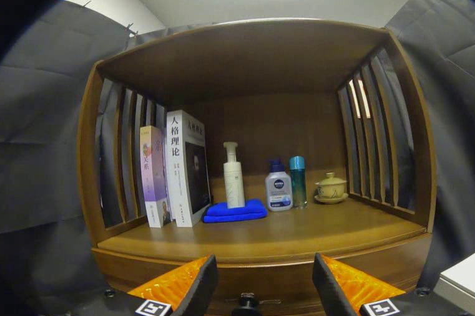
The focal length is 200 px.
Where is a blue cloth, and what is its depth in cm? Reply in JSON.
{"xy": [221, 214], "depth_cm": 41.3}
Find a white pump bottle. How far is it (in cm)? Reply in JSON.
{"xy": [231, 167], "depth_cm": 47.1}
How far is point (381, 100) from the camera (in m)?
0.33
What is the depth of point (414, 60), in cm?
76.6
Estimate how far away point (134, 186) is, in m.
0.38
